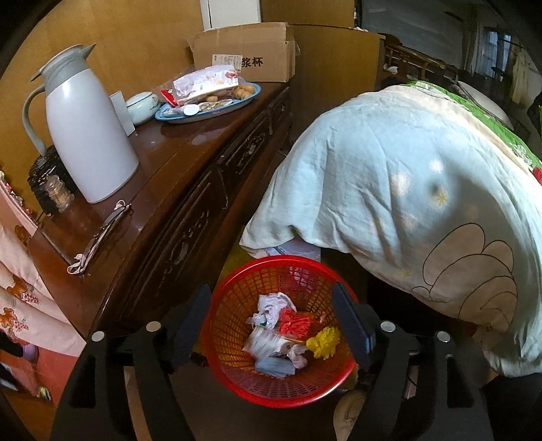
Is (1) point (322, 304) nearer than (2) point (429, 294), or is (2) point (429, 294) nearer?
(2) point (429, 294)

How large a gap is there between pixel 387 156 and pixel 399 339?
15.7cm

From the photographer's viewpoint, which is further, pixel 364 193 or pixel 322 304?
pixel 322 304

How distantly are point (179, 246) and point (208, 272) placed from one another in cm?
13.3

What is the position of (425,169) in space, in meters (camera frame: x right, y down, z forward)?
(0.139, -0.056, 0.146)

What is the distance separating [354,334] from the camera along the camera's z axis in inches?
3.03

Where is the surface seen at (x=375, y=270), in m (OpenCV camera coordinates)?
(0.120, 0.047, 0.219)

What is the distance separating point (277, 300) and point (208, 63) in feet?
2.877

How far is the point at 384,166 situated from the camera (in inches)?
6.34

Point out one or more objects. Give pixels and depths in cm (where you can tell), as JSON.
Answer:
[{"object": "red scrap", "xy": [295, 321], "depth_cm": 32.6}, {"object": "red mesh basket", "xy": [281, 263]}, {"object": "white thermos jug", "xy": [85, 136]}, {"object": "blurred white wrapper", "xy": [261, 343]}, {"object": "dark wooden dresser", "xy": [176, 159], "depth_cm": 33.8}, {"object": "yellow scrap", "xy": [324, 341], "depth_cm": 27.7}]

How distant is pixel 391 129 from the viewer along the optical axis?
0.571 ft

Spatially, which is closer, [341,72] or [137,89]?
[137,89]

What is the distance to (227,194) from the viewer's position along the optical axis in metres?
0.477

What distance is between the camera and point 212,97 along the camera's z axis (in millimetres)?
475

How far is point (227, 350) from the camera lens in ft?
0.882

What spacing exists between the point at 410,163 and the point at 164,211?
30.9 centimetres

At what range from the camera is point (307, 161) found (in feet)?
0.680

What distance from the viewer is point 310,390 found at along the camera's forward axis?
0.664ft
